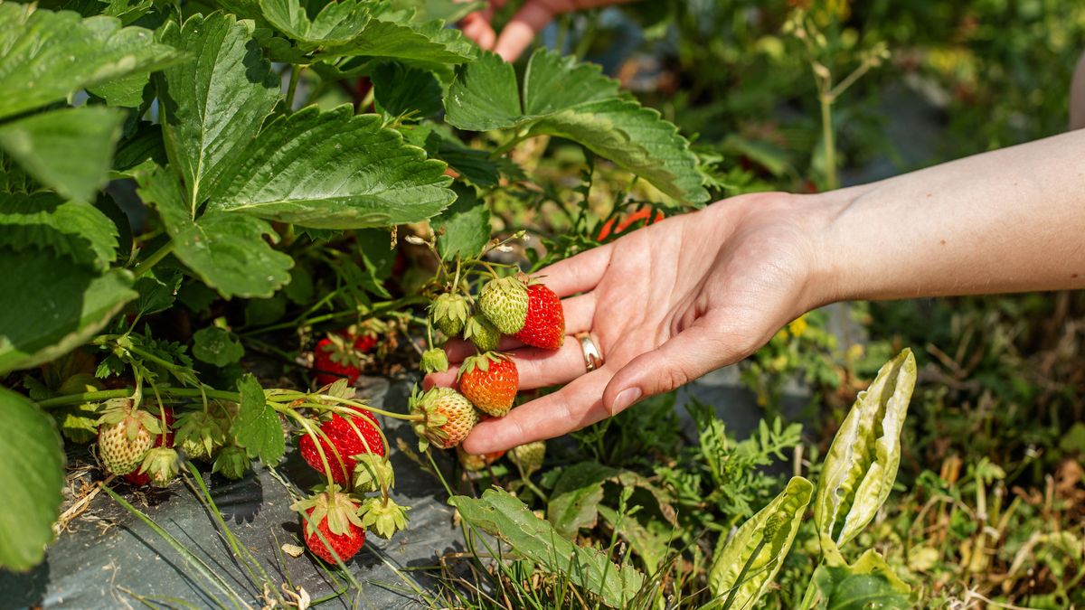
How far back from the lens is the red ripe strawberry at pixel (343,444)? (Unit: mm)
545 millimeters
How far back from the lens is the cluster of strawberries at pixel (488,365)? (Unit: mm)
572 millimeters
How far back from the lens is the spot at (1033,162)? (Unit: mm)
619 millimeters
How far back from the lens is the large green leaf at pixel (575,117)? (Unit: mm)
585 millimeters
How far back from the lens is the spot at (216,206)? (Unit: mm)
523 millimeters
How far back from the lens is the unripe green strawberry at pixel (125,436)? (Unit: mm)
514 millimeters
